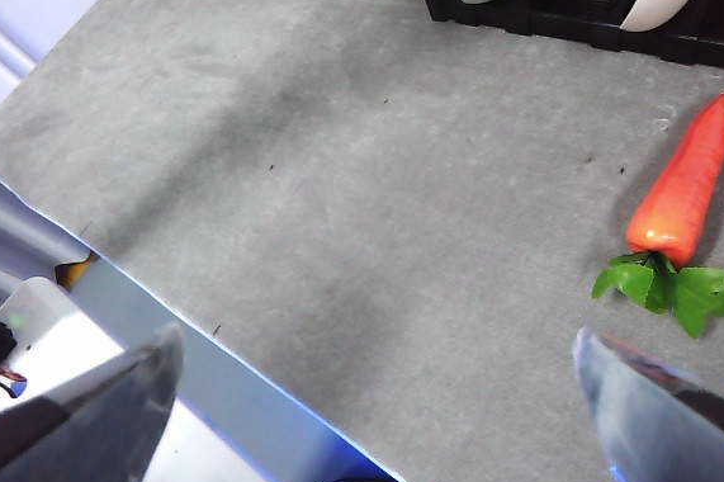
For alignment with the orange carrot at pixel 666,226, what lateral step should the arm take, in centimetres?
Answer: 16.5 right
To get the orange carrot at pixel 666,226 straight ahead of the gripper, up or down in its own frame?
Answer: down
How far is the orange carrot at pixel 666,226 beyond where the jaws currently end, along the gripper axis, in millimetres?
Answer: 197
